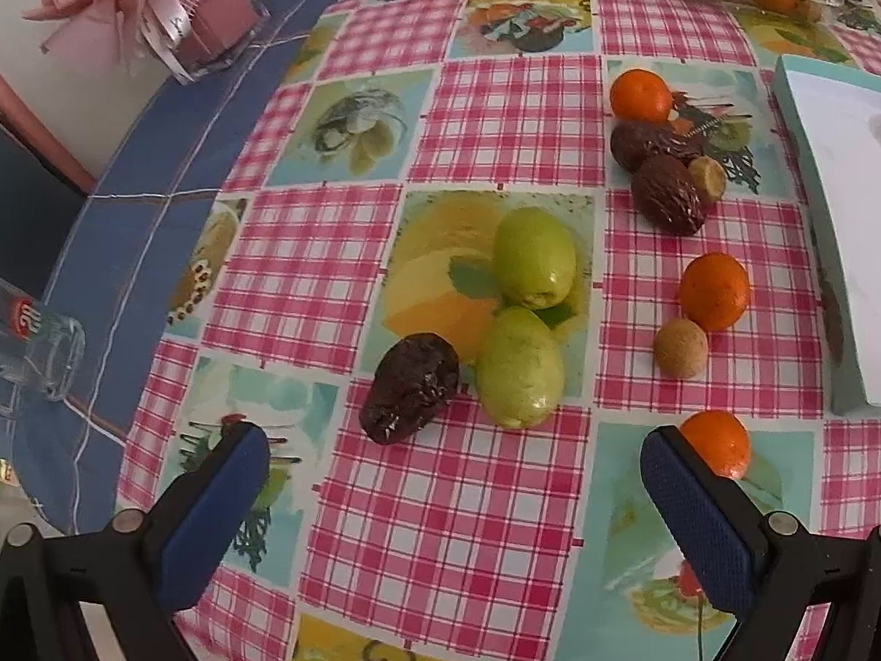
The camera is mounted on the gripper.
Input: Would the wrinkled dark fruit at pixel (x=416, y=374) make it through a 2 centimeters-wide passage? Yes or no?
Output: No
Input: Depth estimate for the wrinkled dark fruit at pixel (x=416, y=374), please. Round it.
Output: About 19 centimeters
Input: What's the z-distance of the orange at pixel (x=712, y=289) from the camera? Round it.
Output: About 17 centimeters
